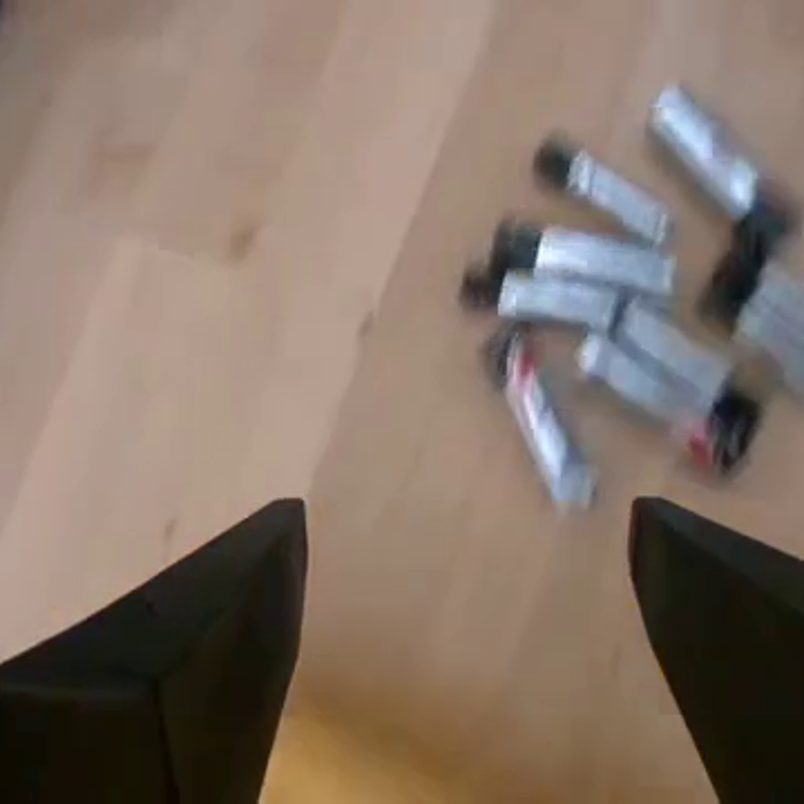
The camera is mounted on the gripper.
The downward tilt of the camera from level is 76 deg.
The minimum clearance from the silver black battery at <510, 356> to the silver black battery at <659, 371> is 9 mm.
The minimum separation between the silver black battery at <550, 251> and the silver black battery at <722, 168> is 17 mm.
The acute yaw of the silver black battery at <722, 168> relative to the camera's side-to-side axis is 56 deg.
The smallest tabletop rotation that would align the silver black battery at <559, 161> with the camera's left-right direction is 41 deg.
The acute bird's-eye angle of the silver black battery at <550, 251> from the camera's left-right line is 13 deg.
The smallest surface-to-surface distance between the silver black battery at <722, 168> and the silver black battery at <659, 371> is 32 mm.
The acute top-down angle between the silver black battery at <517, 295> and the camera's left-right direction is 15 deg.
